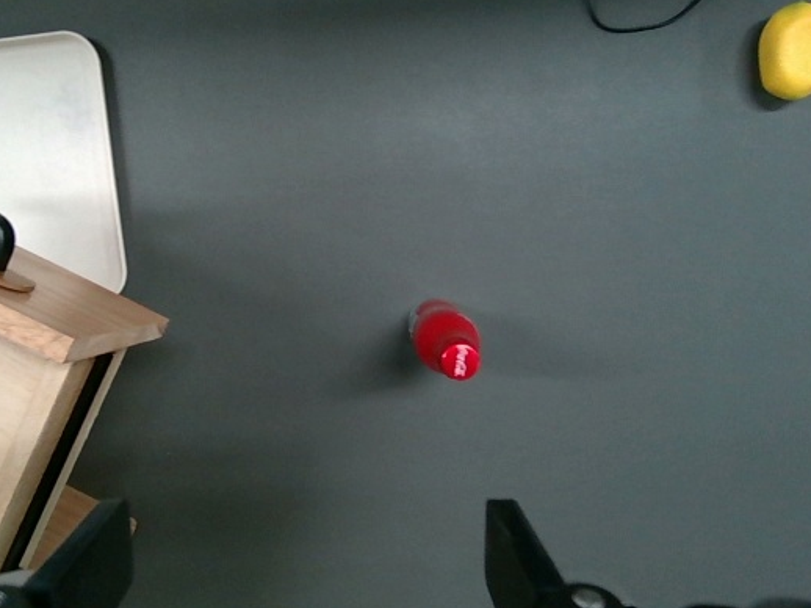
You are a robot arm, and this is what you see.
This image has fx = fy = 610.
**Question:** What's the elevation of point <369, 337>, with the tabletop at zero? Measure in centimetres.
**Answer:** Its height is 0.0 cm.

